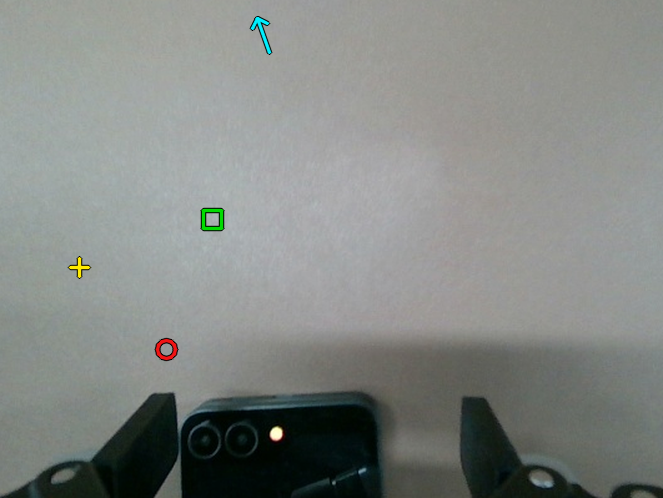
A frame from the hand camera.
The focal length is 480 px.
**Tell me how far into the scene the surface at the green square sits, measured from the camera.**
Judging by eye, the surface at the green square is 19.9cm from the camera.

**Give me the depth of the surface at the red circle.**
In camera coordinates, the surface at the red circle has a depth of 19.7cm.

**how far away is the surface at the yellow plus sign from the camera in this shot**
The surface at the yellow plus sign is at a depth of 20.3cm.

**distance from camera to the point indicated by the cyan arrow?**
Seen from the camera, the point indicated by the cyan arrow lies at a depth of 20.3cm.

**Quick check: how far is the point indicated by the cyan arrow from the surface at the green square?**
The distance separating the point indicated by the cyan arrow and the surface at the green square is roughly 8.8cm.

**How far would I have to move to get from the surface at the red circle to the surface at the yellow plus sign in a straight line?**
The estimated distance from the surface at the yellow plus sign to the surface at the red circle is 5.0cm.

